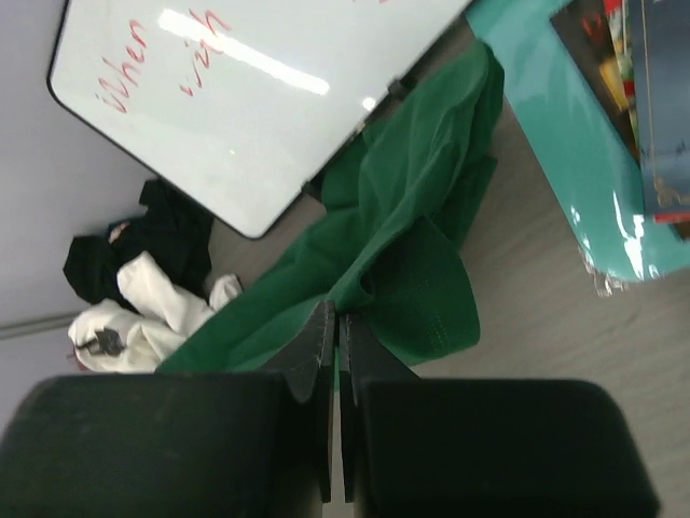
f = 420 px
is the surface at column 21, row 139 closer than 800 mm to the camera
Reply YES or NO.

YES.

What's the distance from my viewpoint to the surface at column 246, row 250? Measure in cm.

60.2 cm, roughly.

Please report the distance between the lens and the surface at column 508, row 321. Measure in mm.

385 mm from the camera.

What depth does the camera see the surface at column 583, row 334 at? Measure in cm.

Close to 34.7 cm.

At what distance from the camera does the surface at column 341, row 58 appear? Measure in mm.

Depth: 392 mm.

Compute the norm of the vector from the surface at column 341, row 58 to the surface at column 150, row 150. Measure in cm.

About 25.6 cm, straight-line.

